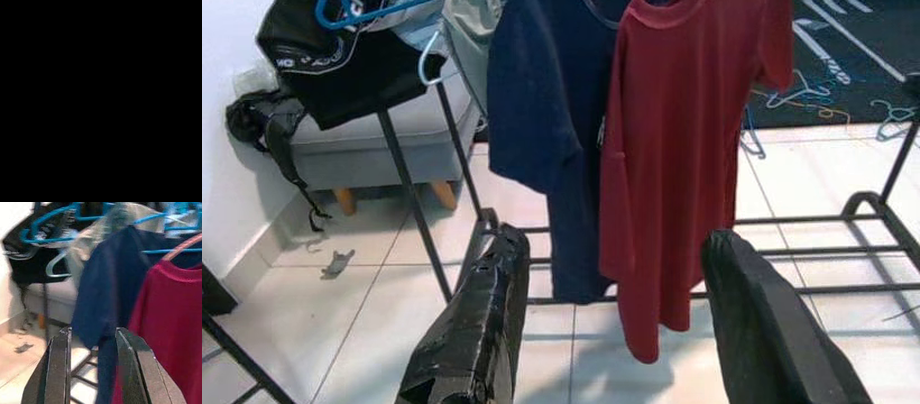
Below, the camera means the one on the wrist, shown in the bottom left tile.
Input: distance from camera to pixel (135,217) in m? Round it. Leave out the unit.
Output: 0.48
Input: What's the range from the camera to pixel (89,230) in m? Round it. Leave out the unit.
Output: 0.46
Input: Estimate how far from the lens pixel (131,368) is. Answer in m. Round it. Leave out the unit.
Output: 0.09
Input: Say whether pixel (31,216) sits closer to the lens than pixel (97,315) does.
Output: no
